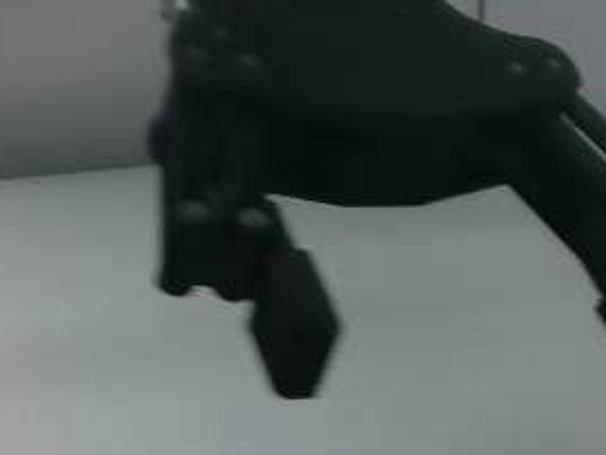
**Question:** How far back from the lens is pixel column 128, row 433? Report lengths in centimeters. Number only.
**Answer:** 54.7

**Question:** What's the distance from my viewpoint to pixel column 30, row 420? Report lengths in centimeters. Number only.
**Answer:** 55.8

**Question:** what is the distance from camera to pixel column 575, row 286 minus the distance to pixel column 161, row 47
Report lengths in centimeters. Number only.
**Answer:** -18.5

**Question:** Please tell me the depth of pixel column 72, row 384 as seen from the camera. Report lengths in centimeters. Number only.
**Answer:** 58.4

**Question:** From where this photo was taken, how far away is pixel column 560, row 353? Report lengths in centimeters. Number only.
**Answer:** 59.0

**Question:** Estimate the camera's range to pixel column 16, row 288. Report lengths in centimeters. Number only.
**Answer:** 67.2

